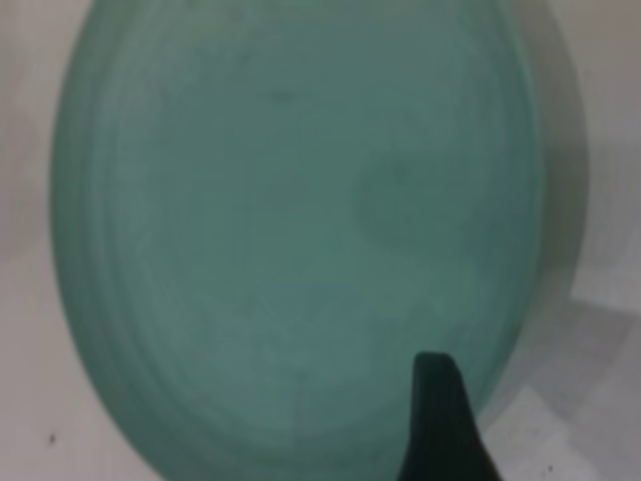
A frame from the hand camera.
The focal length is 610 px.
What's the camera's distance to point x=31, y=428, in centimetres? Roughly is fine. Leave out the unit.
31
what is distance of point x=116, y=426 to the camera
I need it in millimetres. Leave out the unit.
265
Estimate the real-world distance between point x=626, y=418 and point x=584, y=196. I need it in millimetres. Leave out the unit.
54
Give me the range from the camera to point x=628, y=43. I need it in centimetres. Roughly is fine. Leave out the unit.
14
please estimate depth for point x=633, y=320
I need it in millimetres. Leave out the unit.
145
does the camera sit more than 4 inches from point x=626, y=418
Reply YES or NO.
YES
